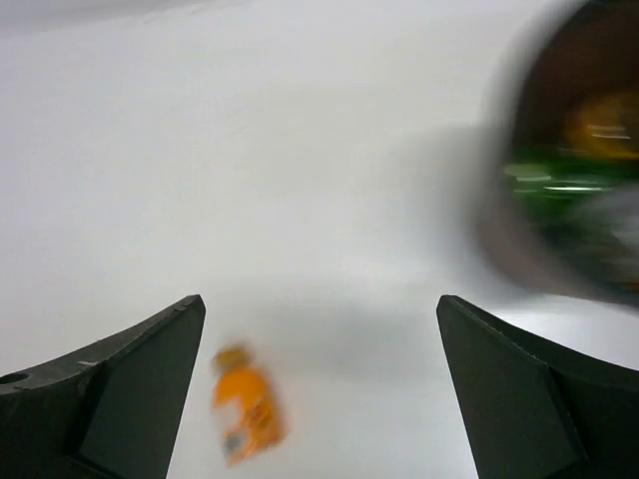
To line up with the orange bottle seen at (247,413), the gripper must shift left.
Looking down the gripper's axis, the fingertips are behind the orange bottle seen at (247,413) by 2.3 in.
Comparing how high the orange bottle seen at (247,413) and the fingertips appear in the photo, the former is lower.
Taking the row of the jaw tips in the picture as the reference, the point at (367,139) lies above it.
